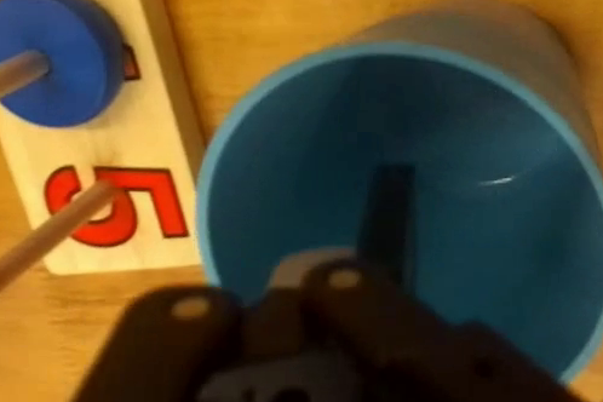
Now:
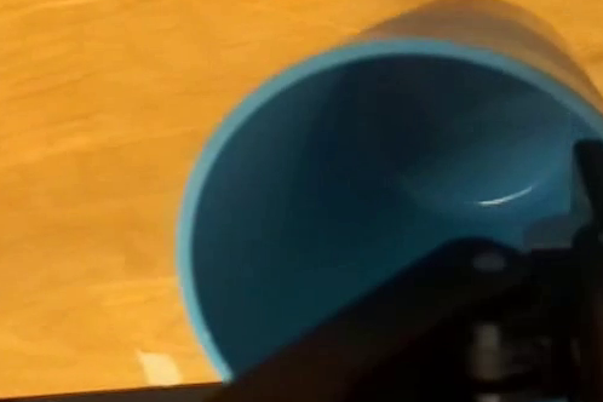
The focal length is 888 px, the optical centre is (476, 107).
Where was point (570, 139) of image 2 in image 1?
moved
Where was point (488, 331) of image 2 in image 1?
on the gripper
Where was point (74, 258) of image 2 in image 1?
out of view
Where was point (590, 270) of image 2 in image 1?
on the gripper
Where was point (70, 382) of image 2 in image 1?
out of view
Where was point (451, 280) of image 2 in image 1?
on the gripper
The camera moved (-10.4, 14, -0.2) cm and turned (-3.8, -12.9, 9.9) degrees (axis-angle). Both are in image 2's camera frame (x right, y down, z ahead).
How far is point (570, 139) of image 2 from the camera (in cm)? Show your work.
In image 1: it moved, so can't triangulate
Depth ≈ 21.6 cm
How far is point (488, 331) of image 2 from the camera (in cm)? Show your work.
In image 1: it moves with the camera, so can't triangulate
Depth ≈ 11.5 cm
